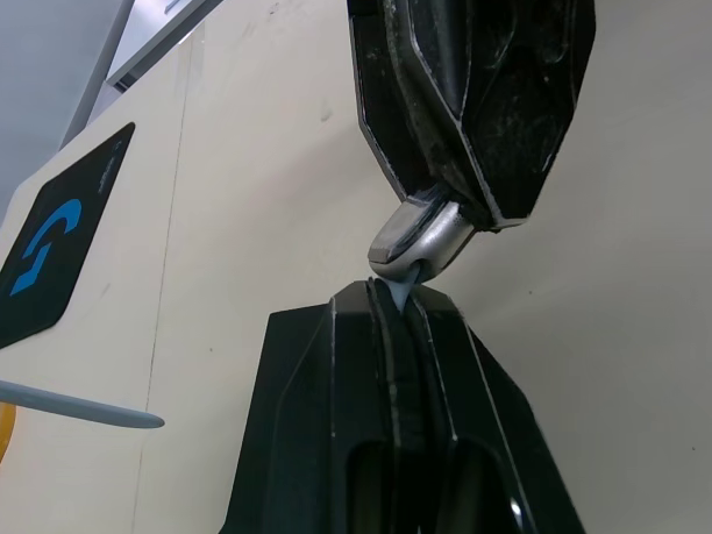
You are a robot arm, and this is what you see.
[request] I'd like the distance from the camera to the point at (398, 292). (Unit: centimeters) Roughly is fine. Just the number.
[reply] 8
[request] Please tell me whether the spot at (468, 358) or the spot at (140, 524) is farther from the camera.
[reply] spot at (140, 524)
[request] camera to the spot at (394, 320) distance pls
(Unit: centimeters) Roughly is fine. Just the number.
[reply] 7
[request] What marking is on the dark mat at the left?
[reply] It has a bright blue logo shaped like a stylised letter G.
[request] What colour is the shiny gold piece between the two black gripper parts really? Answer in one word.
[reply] Silver
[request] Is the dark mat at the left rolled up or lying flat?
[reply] It is lying flat on the surface.
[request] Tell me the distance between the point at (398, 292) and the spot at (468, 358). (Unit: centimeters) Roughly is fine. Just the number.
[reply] 2
